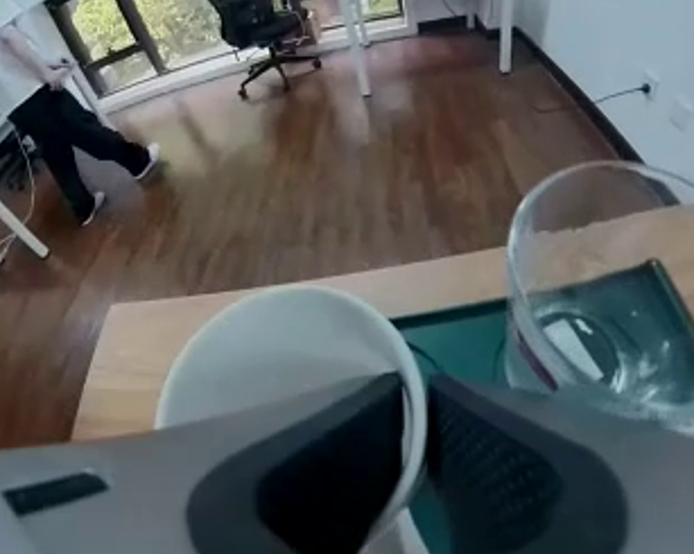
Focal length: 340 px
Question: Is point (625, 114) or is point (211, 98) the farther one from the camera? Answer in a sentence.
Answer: Of point (625, 114) and point (211, 98), the one farther from the camera is point (211, 98).

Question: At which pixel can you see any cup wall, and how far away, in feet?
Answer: (295, 360), 0.4 ft

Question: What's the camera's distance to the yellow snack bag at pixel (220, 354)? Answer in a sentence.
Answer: I can't find the yellow snack bag in this picture.

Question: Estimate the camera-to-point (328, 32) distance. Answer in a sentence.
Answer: From where the picture was taken, point (328, 32) is about 8.2 ft away.

